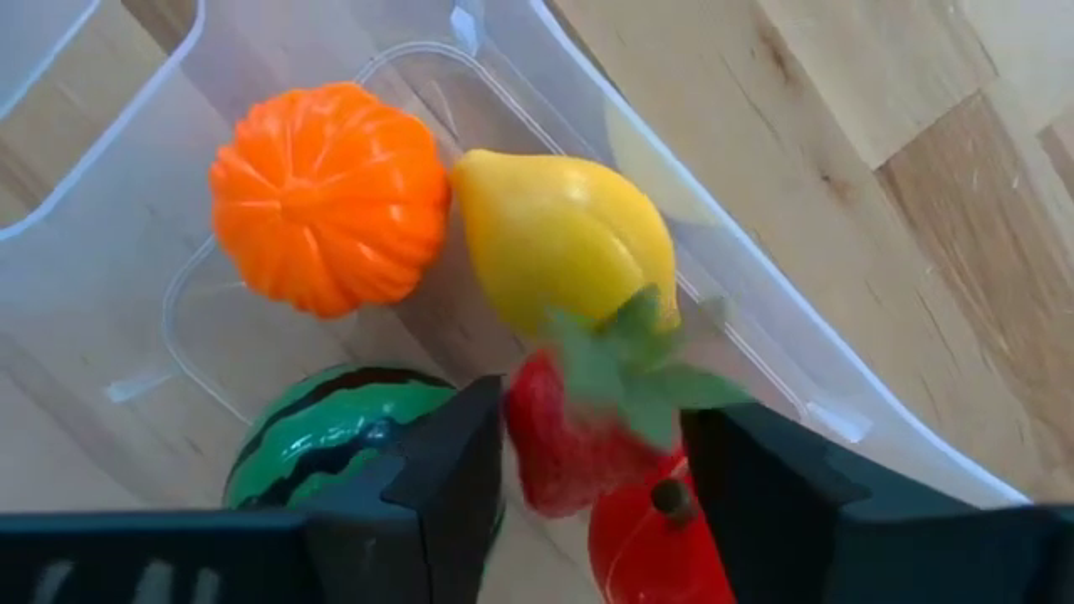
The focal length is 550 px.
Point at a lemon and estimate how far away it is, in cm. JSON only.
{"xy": [568, 240], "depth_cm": 10.3}
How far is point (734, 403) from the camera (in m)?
0.089
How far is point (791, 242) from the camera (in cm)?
15.8
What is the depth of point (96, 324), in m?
0.147
